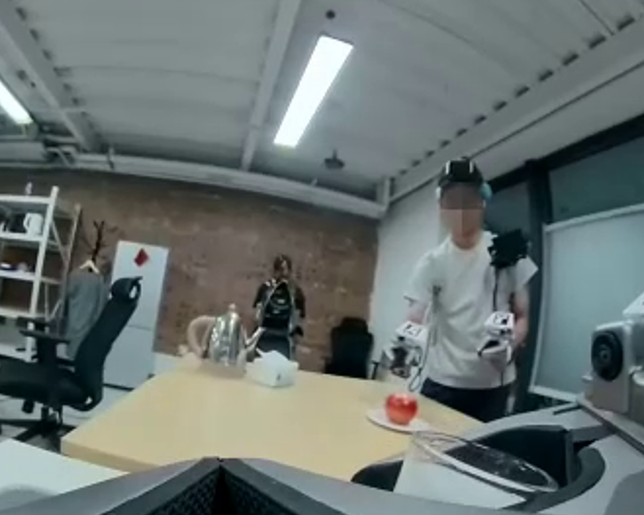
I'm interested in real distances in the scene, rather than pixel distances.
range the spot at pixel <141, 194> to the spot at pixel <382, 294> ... 3.18 meters
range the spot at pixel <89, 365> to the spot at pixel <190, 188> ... 2.67 meters
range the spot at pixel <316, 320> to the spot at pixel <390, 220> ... 1.56 meters
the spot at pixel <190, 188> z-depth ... 3.38 meters
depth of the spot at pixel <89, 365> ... 1.15 meters
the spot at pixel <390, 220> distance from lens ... 3.95 meters
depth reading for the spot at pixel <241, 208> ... 3.57 meters
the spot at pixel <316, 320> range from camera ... 3.66 meters
